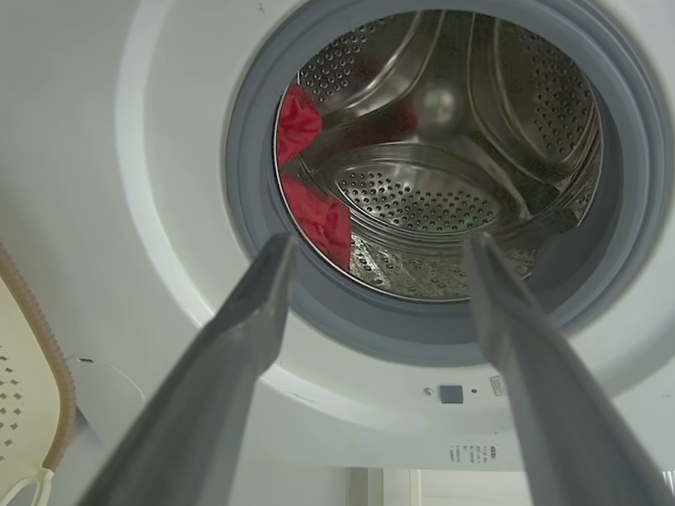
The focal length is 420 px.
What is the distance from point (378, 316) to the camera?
1.427 feet

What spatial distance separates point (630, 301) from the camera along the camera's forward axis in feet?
1.083

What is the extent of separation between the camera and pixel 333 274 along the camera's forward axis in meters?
0.465

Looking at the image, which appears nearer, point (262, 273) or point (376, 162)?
point (262, 273)

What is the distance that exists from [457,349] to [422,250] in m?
0.387

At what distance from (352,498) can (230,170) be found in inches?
63.96

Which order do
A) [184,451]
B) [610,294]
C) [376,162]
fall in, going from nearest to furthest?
[184,451] → [610,294] → [376,162]

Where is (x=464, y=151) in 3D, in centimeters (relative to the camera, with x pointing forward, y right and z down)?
(68.4, 21.2, -17.0)

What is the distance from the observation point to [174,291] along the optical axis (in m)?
0.417

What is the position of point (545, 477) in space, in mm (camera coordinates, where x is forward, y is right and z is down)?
(60, 30, 33)

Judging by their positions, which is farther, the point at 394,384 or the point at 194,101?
the point at 394,384

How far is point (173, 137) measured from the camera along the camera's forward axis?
14.10 inches

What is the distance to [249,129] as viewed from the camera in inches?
13.33

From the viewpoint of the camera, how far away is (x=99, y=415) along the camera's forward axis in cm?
55.1

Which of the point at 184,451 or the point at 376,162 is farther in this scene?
the point at 376,162

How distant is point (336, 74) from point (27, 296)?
509mm

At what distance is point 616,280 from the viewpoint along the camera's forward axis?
1.062 ft

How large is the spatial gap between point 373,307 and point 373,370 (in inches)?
2.48

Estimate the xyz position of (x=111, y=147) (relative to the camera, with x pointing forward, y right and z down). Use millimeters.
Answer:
(353, -181, -85)

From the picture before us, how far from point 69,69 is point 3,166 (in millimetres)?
127

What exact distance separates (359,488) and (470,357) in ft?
4.890

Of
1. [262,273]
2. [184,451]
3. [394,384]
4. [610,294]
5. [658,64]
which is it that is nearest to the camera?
[184,451]

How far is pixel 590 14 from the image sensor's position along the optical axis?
9.40 inches
